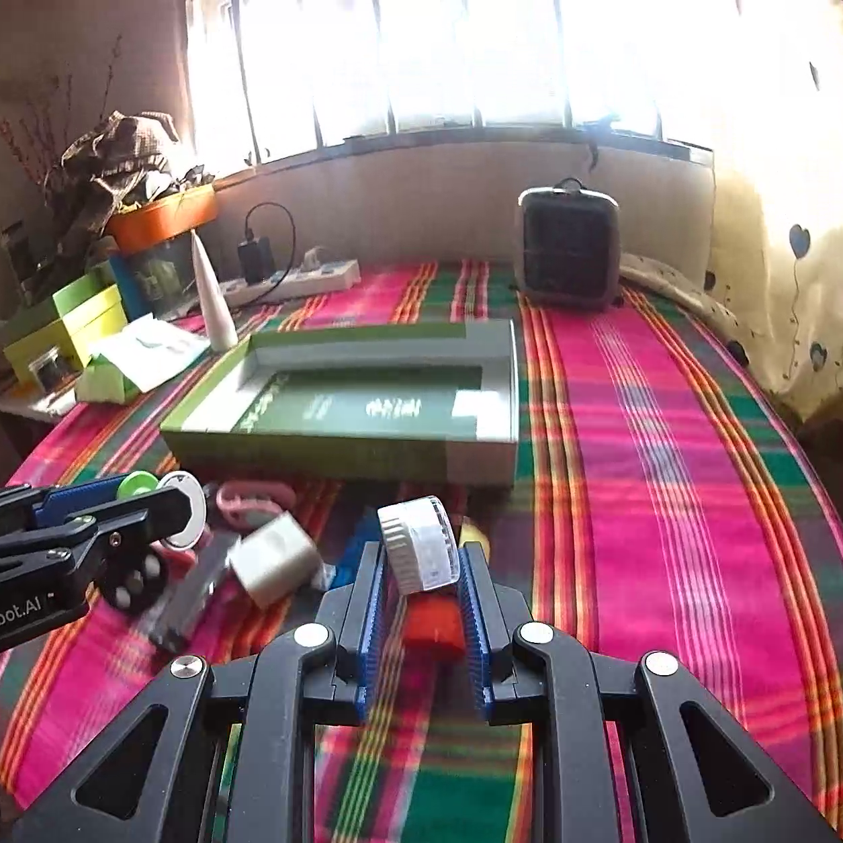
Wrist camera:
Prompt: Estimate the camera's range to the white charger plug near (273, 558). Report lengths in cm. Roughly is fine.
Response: The white charger plug near (273, 558) sits about 18 centimetres away.

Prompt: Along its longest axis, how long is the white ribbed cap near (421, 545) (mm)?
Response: Somewhere around 26 millimetres.

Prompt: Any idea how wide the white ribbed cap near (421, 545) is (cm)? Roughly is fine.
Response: Just about 2 centimetres.

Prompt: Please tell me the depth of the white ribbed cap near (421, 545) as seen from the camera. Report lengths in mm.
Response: Maybe 110 millimetres.

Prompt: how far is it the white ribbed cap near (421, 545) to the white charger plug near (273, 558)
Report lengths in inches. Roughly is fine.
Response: Best guess: 4 inches.

